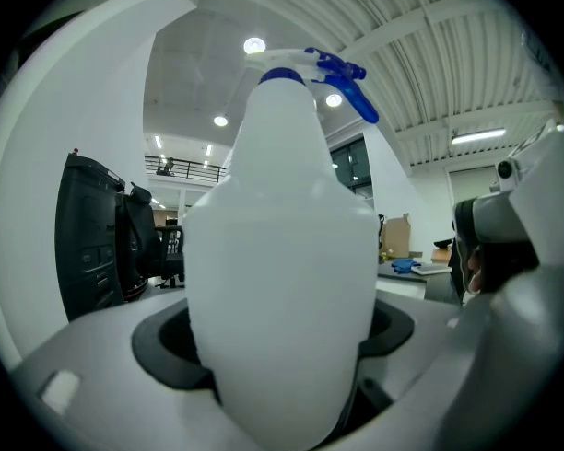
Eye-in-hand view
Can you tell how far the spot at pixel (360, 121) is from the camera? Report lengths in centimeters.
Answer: Close to 356.0 centimeters.
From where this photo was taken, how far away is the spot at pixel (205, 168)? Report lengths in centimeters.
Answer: About 476.1 centimeters.
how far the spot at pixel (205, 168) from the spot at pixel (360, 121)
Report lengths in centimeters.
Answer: Just about 587.1 centimeters.
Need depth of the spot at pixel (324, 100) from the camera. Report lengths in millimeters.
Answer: The spot at pixel (324, 100) sits about 3467 millimeters away.
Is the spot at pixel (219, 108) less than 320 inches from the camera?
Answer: Yes.
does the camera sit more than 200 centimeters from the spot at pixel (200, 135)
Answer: Yes.
